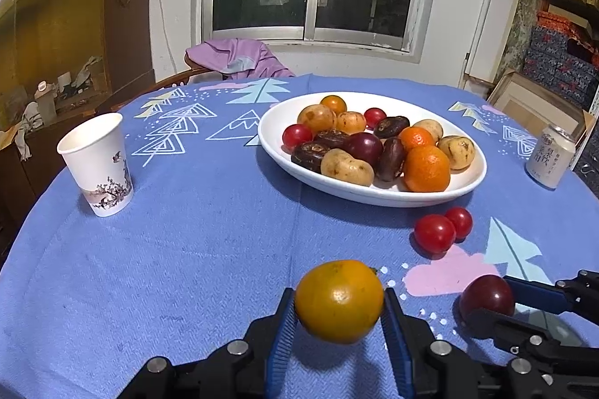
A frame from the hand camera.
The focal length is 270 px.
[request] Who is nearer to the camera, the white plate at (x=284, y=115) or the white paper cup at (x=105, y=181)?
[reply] white paper cup
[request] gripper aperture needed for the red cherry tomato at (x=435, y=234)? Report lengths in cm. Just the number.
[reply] 3.1
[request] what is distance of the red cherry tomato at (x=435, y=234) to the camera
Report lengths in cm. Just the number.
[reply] 19.6
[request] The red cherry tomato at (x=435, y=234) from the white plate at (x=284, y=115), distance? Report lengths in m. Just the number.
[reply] 0.234
